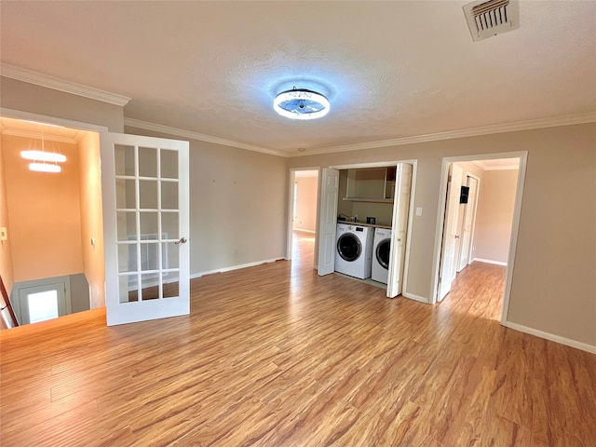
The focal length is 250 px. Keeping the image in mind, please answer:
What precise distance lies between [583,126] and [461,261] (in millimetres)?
3458

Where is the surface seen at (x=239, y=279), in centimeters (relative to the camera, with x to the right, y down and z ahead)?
(-102, 98, 441)

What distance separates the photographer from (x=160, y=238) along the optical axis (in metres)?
2.89

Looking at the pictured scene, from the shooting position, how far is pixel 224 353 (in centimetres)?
235

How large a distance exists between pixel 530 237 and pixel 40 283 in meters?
7.57

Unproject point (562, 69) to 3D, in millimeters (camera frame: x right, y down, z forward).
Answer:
(1841, -1071, 1753)

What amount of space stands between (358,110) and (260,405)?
9.27 feet

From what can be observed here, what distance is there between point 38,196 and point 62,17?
4290 millimetres

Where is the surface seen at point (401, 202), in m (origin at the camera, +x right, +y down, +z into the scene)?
(1.55, -0.31, 3.76)

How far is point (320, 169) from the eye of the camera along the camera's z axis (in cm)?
506

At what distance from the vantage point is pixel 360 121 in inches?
122

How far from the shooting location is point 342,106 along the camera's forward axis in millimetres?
2625

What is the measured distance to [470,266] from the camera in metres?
5.88

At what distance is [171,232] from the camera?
367 cm

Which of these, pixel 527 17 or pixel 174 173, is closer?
pixel 527 17

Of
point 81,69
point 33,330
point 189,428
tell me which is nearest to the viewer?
point 189,428

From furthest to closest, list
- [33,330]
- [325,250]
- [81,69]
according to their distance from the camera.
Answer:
[325,250] > [33,330] > [81,69]

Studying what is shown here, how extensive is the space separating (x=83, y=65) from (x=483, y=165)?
7269 millimetres

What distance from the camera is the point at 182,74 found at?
2.07 meters

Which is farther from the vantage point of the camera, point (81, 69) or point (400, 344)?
point (400, 344)

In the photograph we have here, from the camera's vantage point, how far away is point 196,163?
14.0 ft

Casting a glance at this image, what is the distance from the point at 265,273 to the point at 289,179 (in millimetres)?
2205

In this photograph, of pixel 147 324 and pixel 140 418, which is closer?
pixel 140 418
